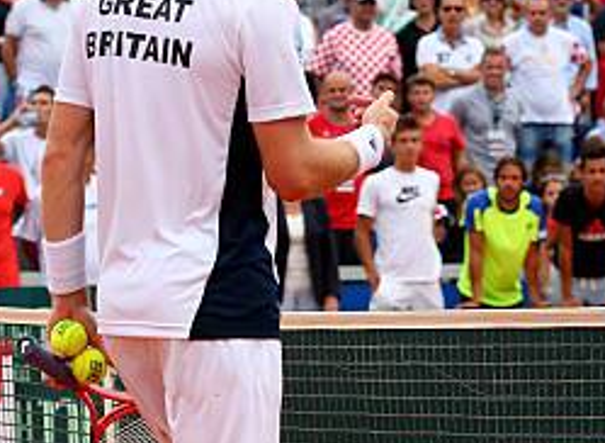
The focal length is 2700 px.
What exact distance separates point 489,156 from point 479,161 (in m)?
0.09

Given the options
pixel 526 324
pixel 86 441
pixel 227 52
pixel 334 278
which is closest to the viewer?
pixel 227 52

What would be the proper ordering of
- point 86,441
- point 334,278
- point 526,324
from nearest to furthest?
point 526,324, point 86,441, point 334,278

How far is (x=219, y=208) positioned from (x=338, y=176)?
317 millimetres

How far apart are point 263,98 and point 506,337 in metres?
7.55

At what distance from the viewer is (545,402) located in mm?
12616

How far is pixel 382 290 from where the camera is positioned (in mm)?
19547

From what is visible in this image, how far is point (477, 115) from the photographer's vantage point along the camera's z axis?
21.8 m

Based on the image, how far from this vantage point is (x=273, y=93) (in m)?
6.89

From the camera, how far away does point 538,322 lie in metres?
9.76

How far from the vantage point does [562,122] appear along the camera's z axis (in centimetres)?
2217

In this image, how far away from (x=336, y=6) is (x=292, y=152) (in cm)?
1599

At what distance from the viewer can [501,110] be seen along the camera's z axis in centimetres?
2194

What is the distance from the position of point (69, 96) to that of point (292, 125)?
66 centimetres

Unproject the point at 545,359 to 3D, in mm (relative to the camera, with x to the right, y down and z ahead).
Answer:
(1232, 696, 13666)

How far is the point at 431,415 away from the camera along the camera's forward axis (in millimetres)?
12375

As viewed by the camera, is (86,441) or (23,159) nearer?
(86,441)

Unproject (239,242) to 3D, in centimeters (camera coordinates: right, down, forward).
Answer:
(-16, 5, 700)

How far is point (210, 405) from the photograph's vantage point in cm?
693

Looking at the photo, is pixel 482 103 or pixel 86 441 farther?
pixel 482 103

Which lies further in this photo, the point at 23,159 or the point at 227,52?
the point at 23,159

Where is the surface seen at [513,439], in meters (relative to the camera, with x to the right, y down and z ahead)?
(0.93, 0.96, 11.85)

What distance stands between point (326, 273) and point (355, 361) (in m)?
6.42
